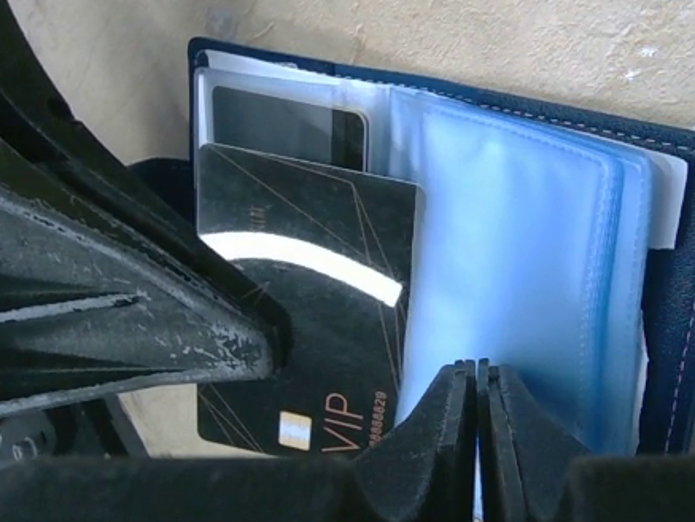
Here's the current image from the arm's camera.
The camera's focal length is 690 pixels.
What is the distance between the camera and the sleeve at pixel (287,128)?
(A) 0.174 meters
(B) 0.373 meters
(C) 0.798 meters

(A) 0.174 meters

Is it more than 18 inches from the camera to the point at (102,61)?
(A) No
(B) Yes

(A) No

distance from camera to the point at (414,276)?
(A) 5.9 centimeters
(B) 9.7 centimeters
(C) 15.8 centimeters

(C) 15.8 centimeters

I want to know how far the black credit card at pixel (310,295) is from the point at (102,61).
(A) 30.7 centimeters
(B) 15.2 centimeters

(B) 15.2 centimeters

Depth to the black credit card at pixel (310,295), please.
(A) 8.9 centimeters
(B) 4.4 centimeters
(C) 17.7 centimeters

(C) 17.7 centimeters

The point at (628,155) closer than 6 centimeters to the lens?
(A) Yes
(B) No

(B) No

